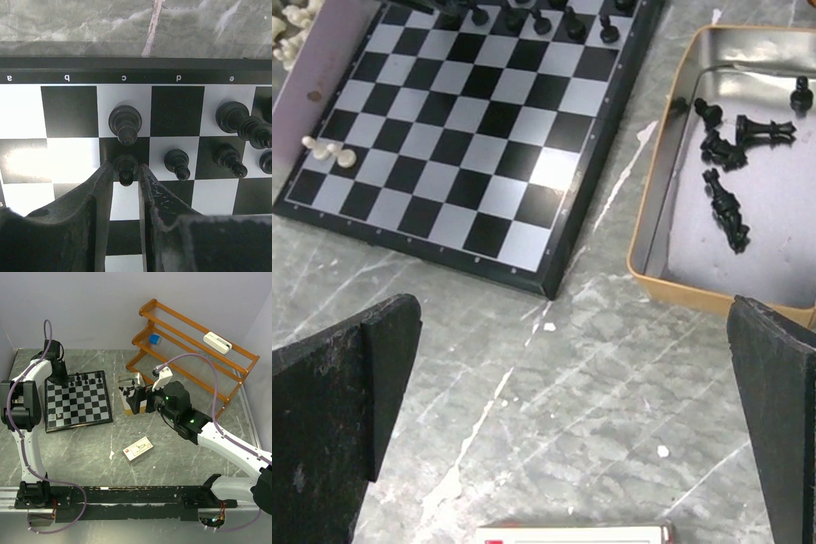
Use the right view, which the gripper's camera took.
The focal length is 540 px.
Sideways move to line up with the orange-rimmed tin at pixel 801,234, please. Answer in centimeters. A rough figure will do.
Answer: right by 14
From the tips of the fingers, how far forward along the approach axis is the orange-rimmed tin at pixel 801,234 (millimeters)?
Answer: 151
